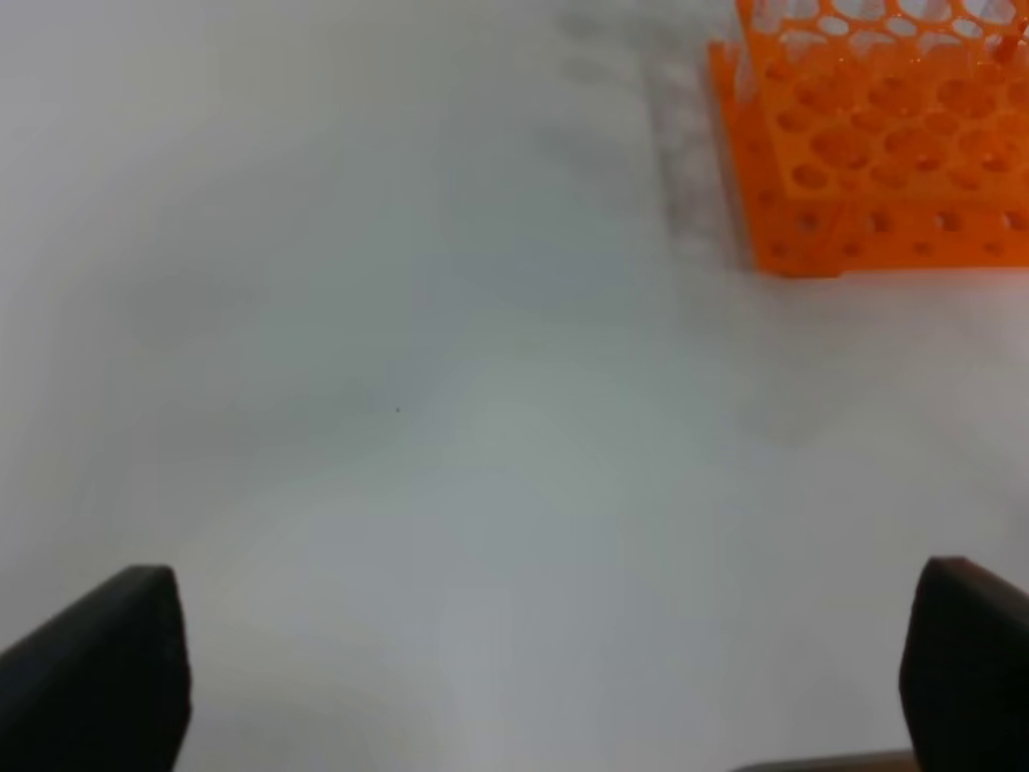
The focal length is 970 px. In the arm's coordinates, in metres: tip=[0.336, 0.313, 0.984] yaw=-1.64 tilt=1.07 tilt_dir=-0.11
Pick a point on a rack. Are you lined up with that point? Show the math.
Rack: pixel (869, 161)
Spot straight below the gripper: below the image
Error right in the image: about 0.159 m
Error up in the image: about 0.286 m
Image right, in the arm's axes = (cos(yaw), sin(yaw)) = (cos(-1.64), sin(-1.64)) = (-0.069, -0.998)
Image up, in the arm's axes = (-sin(yaw), cos(yaw)) = (0.998, -0.069)
Move = error right * image right + error up * image up = 0.159 * (-0.069, -0.998) + 0.286 * (0.998, -0.069) = (0.274, -0.178) m
Goal = tip + move = (0.336, 0.313) + (0.274, -0.178) = (0.610, 0.135) m
Length of the move = sqrt(0.274^2 + (-0.178)^2) = 0.327 m
Lined up (within 0.02 m)? 0.327 >= 0.02, so no
